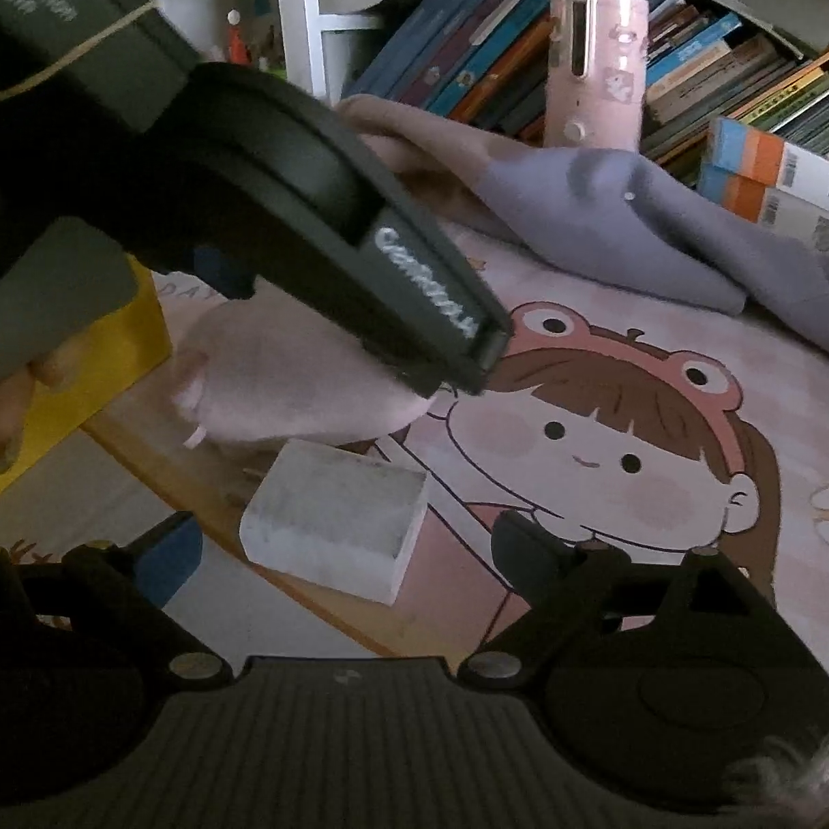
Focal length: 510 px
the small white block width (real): 53 millimetres
